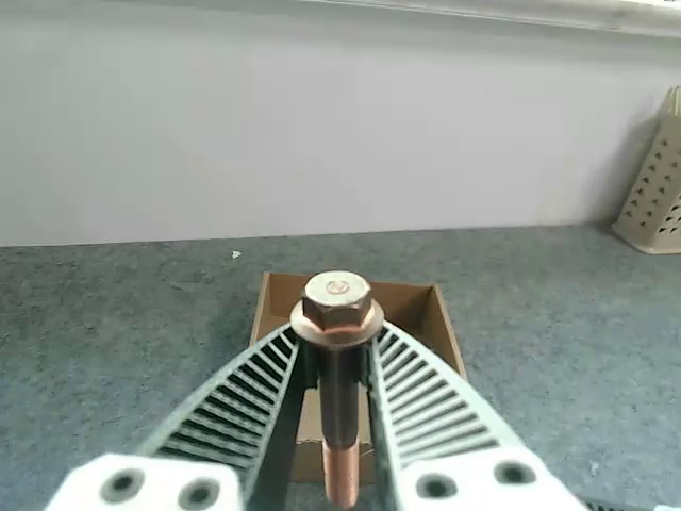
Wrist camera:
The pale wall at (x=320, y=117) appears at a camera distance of 46.1cm.
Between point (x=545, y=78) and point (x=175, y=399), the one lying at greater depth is point (x=545, y=78).
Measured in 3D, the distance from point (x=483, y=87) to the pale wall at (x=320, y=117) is 16.7cm.
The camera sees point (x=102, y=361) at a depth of 36.6cm.
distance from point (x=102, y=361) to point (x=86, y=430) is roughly 6.1cm
